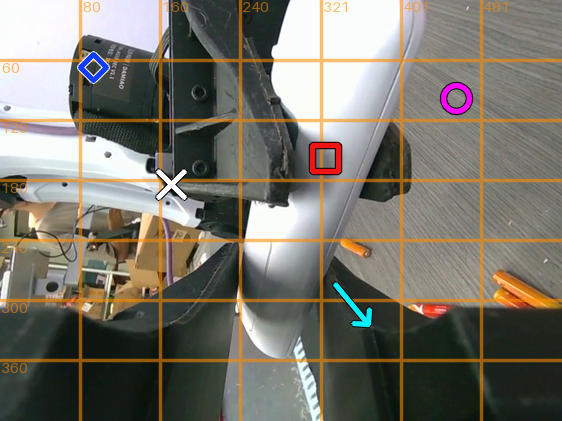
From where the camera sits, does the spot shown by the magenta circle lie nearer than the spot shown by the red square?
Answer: No.
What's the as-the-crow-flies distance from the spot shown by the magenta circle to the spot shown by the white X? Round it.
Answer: About 26cm.
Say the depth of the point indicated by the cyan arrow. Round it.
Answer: Around 6cm.
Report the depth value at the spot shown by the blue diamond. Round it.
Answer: I'd say 19cm.
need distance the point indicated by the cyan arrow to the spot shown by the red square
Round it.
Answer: 4cm or so.
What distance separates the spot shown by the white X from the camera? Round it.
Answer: 29cm.
